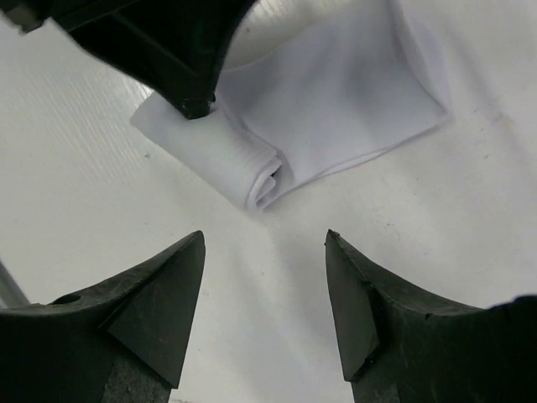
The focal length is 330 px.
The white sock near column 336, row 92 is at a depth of 20 centimetres.
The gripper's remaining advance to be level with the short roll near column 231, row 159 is 5 centimetres.
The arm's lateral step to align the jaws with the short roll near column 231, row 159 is 2 centimetres left.
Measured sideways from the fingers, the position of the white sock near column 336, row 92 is 4 centimetres right.
